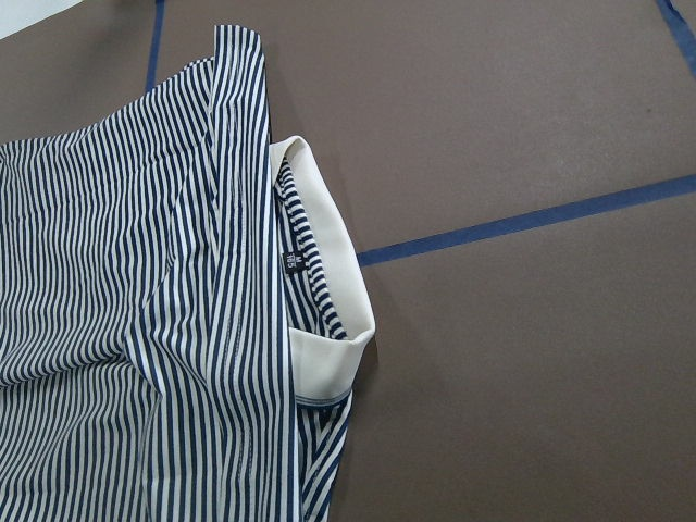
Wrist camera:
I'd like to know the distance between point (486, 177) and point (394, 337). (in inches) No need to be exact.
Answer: around 4 inches
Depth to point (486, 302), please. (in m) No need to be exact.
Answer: around 0.28 metres
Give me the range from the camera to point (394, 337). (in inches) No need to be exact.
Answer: around 11 inches
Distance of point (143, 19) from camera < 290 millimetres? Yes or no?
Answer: no
